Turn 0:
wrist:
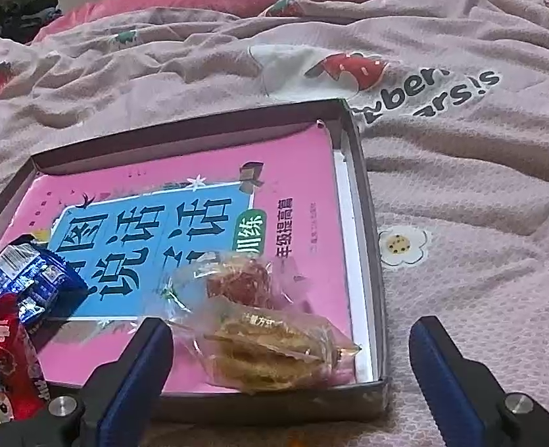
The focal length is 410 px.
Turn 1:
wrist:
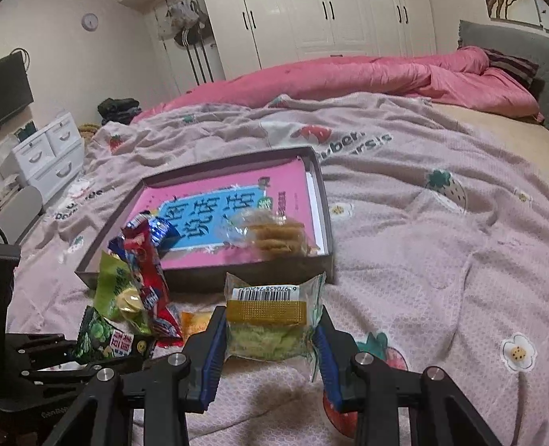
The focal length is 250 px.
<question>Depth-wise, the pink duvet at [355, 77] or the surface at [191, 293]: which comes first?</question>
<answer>The surface at [191, 293].</answer>
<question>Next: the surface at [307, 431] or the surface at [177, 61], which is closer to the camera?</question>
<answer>The surface at [307, 431].</answer>
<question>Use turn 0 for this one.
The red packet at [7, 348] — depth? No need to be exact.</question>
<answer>13 cm.</answer>
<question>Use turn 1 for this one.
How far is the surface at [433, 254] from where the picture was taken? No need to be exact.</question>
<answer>19 cm.</answer>
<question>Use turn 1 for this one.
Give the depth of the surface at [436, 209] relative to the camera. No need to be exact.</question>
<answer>24 cm.</answer>
